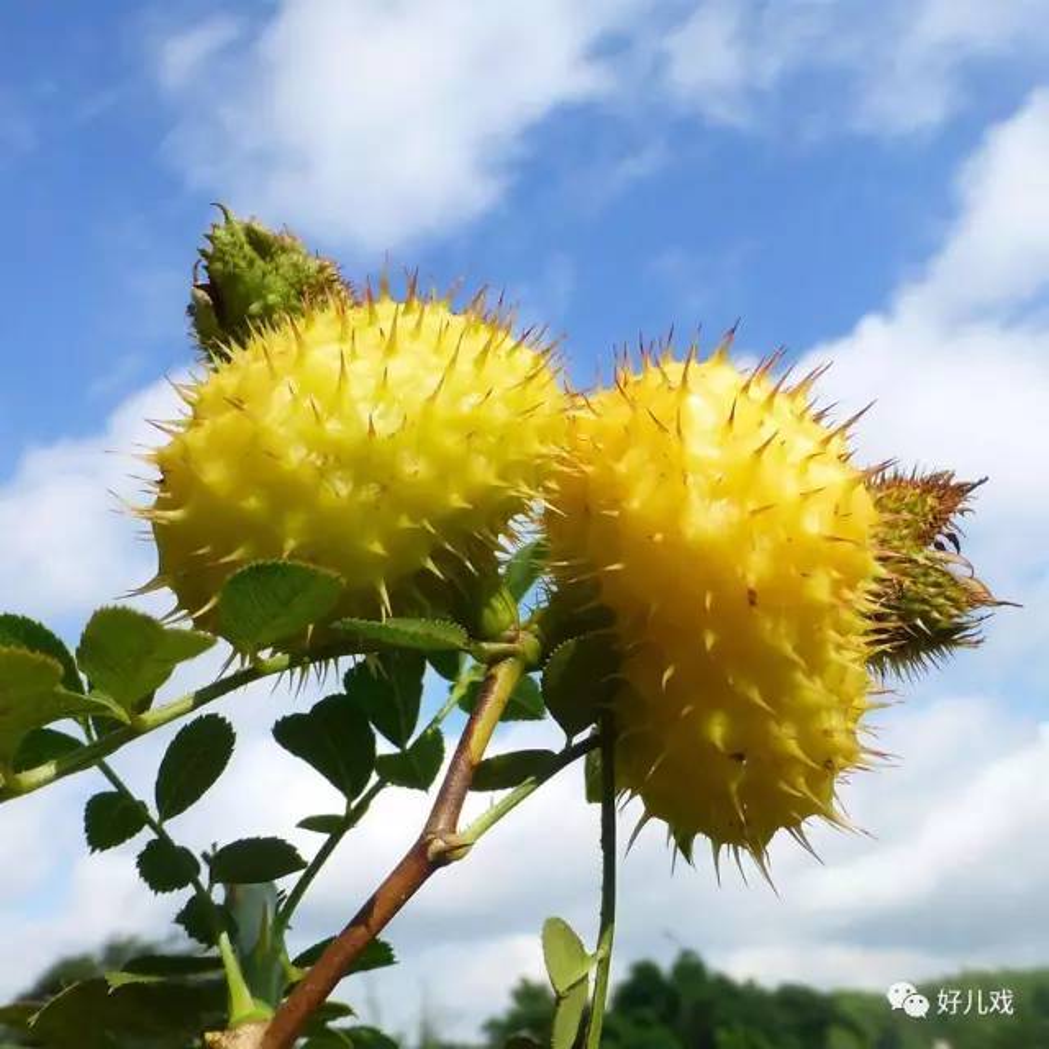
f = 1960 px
Based on the photo, the length of the yellow spiky fruit at pixel [725, 594] is estimated at 1.5 inches.
distance from the green leaf at pixel [135, 653] to the yellow spiky fruit at pixel [725, 594] is roughly 1.7 inches
In camera coordinates, the green leaf at pixel [135, 653] has a depth of 5.4 inches.
Along the camera's viewing axis, the yellow spiky fruit at pixel [725, 594] is 5.7 inches out.
